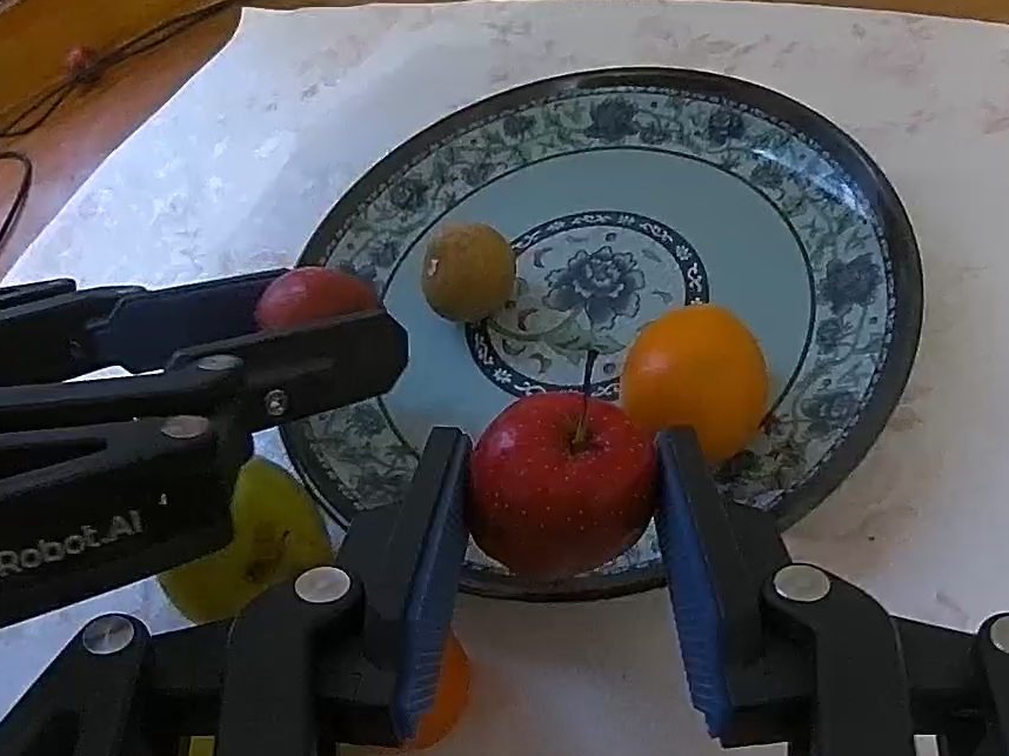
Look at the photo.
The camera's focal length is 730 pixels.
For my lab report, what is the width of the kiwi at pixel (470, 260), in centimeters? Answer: Roughly 2.5 centimeters.
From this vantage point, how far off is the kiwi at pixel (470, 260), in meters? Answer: Roughly 0.189 meters.
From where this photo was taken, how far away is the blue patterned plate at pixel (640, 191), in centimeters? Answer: Roughly 22.4 centimeters.
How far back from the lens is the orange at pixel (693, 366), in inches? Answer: Roughly 5.7 inches.
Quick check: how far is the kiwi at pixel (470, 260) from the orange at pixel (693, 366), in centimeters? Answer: Roughly 7.1 centimeters.
